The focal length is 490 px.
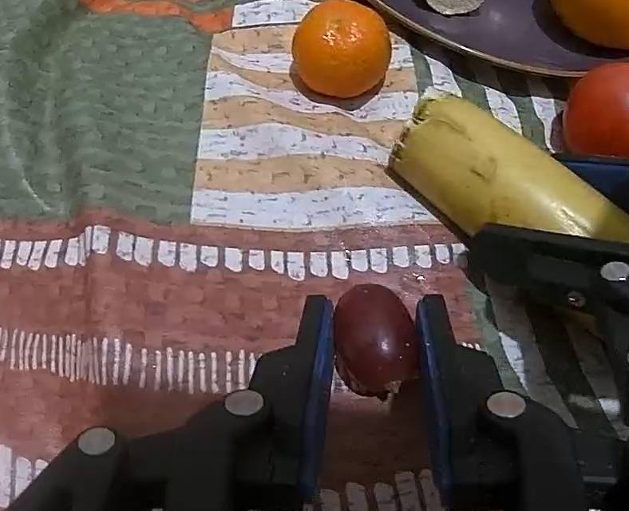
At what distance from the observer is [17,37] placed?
14.9 centimetres

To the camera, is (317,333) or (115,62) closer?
(317,333)

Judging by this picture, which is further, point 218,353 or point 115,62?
point 115,62

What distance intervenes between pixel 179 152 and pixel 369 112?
0.230 feet

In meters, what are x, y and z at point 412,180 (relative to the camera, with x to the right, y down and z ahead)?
(0.030, -0.023, 0.150)

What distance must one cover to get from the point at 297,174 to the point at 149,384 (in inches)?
3.11

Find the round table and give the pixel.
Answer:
(74, 87)

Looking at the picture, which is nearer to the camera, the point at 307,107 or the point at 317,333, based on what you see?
the point at 317,333

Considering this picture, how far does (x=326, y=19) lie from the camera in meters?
0.158

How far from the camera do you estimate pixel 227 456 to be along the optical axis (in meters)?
0.072

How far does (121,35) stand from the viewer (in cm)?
17.3

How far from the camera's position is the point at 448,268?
0.481ft

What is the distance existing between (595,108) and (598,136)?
0.010 m

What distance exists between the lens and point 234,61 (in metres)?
0.178

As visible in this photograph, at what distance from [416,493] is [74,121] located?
0.155 meters

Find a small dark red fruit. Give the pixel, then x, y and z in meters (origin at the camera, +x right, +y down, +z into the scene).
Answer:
[373, 330], at (0.014, 0.018, 0.114)

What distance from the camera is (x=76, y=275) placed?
0.442 ft

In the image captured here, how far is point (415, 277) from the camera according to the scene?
0.145 meters

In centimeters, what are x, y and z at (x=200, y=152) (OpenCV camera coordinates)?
(-3.8, -3.3, 15.7)
